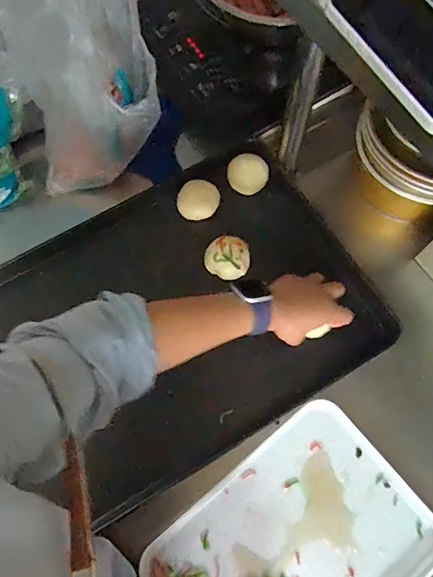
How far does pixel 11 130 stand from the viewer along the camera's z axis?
0.625 meters

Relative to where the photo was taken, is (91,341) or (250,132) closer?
(91,341)

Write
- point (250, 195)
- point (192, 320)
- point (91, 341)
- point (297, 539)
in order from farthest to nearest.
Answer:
point (250, 195), point (297, 539), point (192, 320), point (91, 341)

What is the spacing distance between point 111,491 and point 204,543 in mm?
134

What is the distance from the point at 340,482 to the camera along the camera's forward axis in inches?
21.78

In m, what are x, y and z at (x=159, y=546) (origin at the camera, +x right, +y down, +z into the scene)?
(-0.070, 0.316, 0.522)

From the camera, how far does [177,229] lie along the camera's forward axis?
26.95 inches

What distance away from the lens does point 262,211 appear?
67.5 centimetres

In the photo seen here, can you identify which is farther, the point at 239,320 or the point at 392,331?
the point at 392,331

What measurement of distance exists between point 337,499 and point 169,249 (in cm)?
42.8

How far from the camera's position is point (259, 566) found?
0.524 meters

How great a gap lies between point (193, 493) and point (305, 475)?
0.147 meters

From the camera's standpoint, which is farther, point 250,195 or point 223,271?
point 250,195

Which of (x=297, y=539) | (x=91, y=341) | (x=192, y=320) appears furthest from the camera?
(x=297, y=539)

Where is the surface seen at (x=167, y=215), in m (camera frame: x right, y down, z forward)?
(-0.079, -0.117, 0.683)

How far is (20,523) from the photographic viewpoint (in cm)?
21.0

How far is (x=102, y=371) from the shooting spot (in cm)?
34.0

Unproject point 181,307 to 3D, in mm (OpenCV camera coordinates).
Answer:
(-36, 19, 443)

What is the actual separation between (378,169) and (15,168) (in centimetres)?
54.7

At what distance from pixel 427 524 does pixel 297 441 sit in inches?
7.14

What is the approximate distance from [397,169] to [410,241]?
12.1 cm

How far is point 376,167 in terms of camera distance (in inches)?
24.91

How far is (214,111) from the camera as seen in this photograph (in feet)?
2.255
